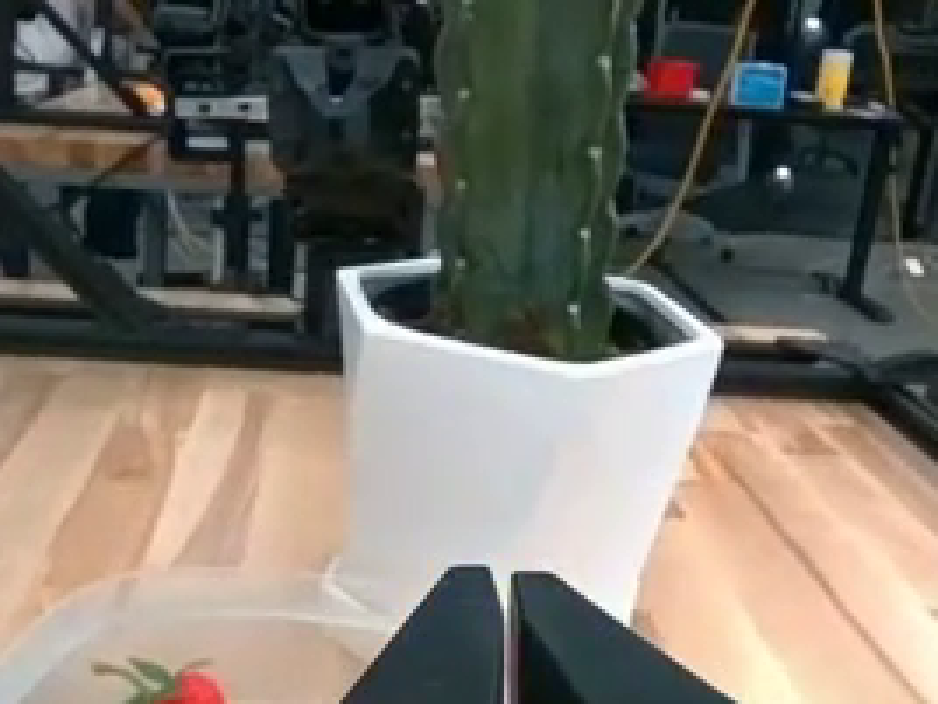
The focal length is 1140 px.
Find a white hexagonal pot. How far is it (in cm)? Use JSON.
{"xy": [516, 450], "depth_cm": 38.6}
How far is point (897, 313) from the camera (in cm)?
457.2
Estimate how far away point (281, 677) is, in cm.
40.8
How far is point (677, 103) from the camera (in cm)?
427.4
